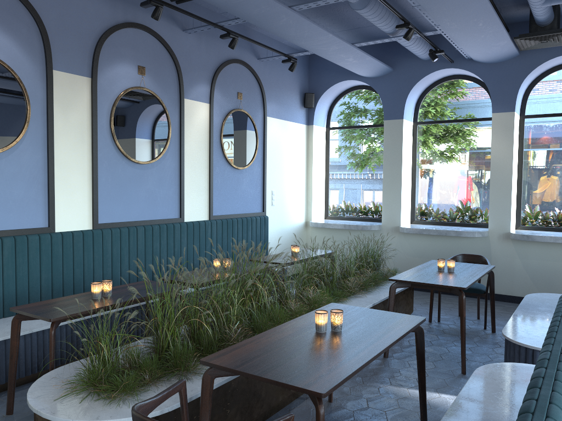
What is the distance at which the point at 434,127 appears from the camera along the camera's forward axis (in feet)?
25.8

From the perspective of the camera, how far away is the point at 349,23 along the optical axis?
22.4ft

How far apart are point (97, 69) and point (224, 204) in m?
2.49

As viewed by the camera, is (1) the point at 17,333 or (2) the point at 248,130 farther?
(2) the point at 248,130

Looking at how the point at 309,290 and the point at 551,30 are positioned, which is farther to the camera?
the point at 551,30

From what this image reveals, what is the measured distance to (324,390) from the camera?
2062mm

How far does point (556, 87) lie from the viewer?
22.7 ft

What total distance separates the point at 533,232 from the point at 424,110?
8.36 feet

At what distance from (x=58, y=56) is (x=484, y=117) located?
5.95 m

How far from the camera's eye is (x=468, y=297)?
714 cm

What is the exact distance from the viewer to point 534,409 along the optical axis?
148cm

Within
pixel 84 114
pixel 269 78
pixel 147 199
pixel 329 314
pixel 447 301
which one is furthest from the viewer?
pixel 269 78

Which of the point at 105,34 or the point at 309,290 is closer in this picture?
the point at 309,290

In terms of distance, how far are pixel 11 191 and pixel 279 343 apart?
118 inches

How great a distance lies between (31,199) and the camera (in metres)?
4.43

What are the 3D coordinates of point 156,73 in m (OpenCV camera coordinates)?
(-1.43, -1.59, 5.62)

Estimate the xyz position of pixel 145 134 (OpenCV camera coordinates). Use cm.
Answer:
(-153, -87, 550)

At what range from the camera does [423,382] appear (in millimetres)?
3242

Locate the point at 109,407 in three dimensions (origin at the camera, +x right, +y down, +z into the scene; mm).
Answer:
(-881, 1011, 2501)

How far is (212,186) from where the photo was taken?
21.2ft

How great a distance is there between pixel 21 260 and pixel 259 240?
3.61 meters

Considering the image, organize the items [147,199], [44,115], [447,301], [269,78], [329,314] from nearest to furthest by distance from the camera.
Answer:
[329,314], [44,115], [147,199], [447,301], [269,78]

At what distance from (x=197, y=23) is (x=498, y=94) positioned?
4253 millimetres
